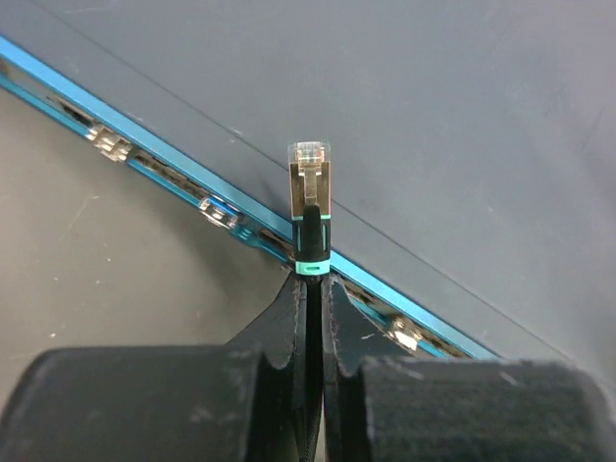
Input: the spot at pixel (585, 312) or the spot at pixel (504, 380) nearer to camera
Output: the spot at pixel (504, 380)
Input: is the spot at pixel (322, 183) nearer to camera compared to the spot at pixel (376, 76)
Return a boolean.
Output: true
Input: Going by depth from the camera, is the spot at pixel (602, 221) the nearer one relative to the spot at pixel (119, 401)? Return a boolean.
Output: false
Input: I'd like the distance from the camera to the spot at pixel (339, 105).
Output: 14.9 cm
